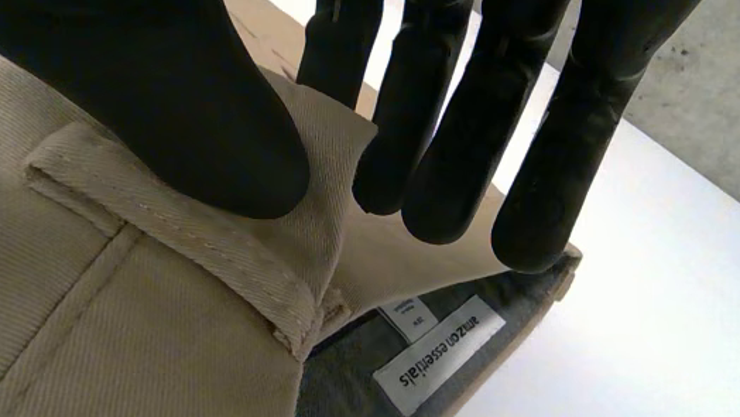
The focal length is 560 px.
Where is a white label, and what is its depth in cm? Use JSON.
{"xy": [425, 365], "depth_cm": 19.1}
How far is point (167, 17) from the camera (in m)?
0.064
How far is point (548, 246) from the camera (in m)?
0.113
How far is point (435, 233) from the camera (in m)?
0.125
